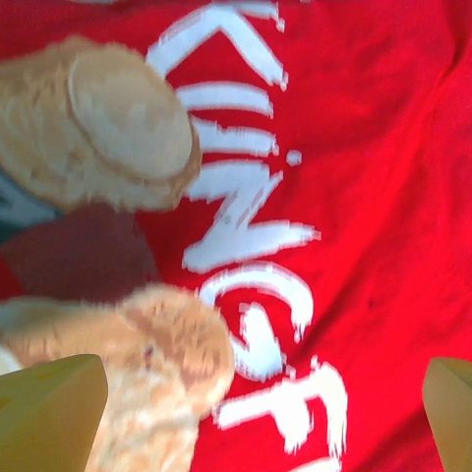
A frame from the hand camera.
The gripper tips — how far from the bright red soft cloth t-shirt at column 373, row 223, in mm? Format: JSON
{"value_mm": 104}
